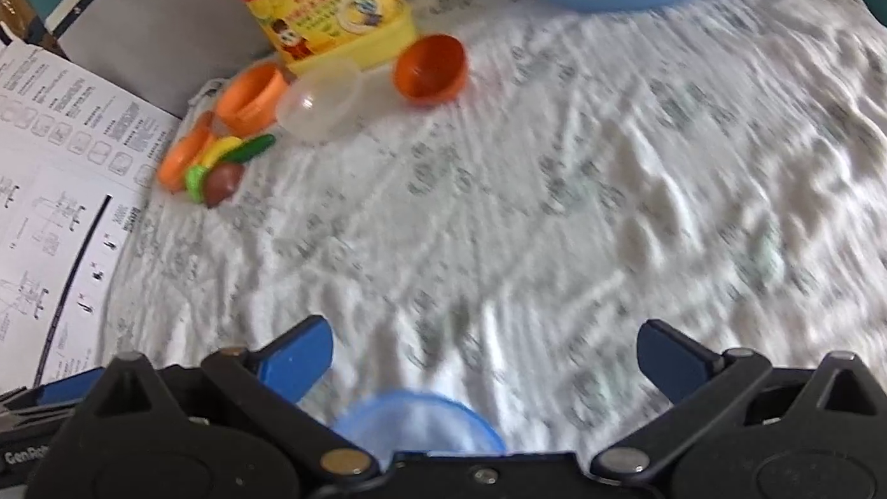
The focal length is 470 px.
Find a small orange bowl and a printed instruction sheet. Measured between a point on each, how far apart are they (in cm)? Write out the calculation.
Small orange bowl: pixel (431, 70), depth ≈ 40.7 cm
Printed instruction sheet: pixel (81, 148), depth ≈ 52.3 cm
Offset in the image plane ≈ 56.7 cm
Depth offset = 52.3 − 40.7 = 11.6 cm
Straight-line distance = √(offset in the image plane² + depth offset²) = √(56.7² + 11.6²) = 57.9 cm
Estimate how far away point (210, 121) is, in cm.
55.7
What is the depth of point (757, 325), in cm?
21.0
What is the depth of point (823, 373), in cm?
6.9
